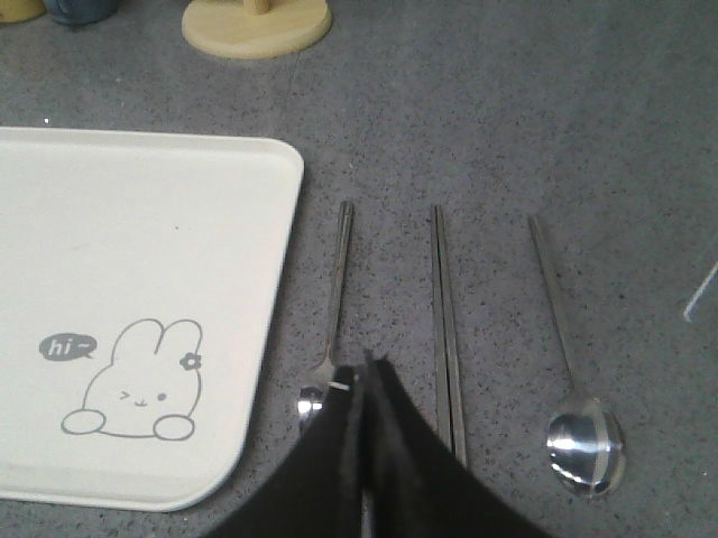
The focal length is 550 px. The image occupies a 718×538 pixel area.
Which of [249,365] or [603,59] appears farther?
[603,59]

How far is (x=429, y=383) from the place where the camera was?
0.30 meters

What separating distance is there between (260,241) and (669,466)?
0.849ft

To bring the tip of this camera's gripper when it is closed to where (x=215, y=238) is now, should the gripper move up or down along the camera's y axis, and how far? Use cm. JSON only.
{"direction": "up", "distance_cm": 4.4}

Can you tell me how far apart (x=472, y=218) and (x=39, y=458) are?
286mm

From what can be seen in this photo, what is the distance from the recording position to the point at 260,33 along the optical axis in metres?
0.53

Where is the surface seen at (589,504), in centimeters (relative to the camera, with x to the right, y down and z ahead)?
(10.8, 11.5, 25.6)

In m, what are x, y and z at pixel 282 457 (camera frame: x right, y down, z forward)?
(-0.036, 0.099, 0.272)

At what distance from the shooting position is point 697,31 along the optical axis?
540 mm

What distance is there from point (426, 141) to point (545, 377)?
0.21 metres

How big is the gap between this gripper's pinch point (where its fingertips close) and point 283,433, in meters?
0.18

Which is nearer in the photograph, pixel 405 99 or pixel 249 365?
pixel 249 365

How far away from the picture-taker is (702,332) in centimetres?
31.6

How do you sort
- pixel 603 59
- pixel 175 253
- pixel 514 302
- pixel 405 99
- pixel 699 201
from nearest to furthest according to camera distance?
pixel 514 302
pixel 175 253
pixel 699 201
pixel 405 99
pixel 603 59

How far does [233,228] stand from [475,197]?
169 mm

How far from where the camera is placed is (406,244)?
14.26 inches

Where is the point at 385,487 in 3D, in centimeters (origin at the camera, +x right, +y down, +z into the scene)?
(0.4, 3.1, 7.5)

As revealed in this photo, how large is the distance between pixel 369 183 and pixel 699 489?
0.26 m

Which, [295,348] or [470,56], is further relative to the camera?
[470,56]

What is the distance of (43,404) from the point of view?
0.29 metres

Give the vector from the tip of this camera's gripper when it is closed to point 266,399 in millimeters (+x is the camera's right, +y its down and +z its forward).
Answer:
(-50, 44, 176)

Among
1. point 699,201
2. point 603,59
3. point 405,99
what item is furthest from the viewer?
point 603,59

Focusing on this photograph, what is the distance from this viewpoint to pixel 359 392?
0.10m

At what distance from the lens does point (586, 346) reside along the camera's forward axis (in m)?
0.31

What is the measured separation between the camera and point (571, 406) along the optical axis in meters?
0.29

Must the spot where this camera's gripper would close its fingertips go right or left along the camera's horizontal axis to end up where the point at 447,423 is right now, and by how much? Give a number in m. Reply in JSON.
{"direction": "right", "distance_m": 0.043}

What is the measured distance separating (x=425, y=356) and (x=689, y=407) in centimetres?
13.6
